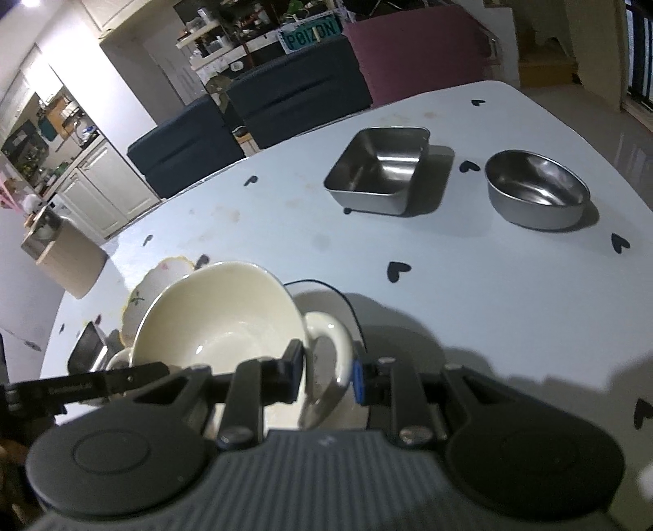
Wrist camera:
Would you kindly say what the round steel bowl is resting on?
The white table
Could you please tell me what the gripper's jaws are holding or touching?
A cream bowl-like cup with a handle
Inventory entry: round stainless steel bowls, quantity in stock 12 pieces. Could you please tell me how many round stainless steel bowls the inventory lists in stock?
The inventory lists 12 pieces in stock.
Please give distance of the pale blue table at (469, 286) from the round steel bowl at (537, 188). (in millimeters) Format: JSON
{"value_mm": 150}
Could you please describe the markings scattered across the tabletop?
Small dark heart shapes
